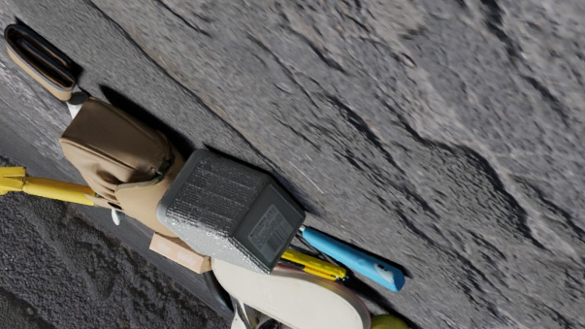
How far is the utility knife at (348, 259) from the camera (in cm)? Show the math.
Edge pixels: (300, 232), (404, 283)
Physical size across the line of sight ≈ 11.9 cm
Size in pixels = sqrt((404 - 300)^2 + (283 - 232)^2) = 116 px
Focal length ≈ 890 px
Depth = focal length * physical size / size in pixels = 890 * 11.9 / 116 = 91.3 cm
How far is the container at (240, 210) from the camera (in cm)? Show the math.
Edge pixels: (177, 174), (285, 250)
Physical size across the line of sight ≈ 13.3 cm
Size in pixels = sqrt((285 - 177)^2 + (250 - 174)^2) = 132 px
Depth = focal length * physical size / size in pixels = 890 * 13.3 / 132 = 89.7 cm
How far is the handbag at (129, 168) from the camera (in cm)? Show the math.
Edge pixels: (84, 100), (175, 236)
Physical size across the line of sight ≈ 18.8 cm
Size in pixels = sqrt((175 - 84)^2 + (236 - 100)^2) = 164 px
Depth = focal length * physical size / size in pixels = 890 * 18.8 / 164 = 102.0 cm
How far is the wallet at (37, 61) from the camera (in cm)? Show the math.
Edge pixels: (5, 28), (77, 89)
Physical size across the line of sight ≈ 10.5 cm
Size in pixels = sqrt((77 - 5)^2 + (89 - 28)^2) = 94 px
Depth = focal length * physical size / size in pixels = 890 * 10.5 / 94 = 99.4 cm
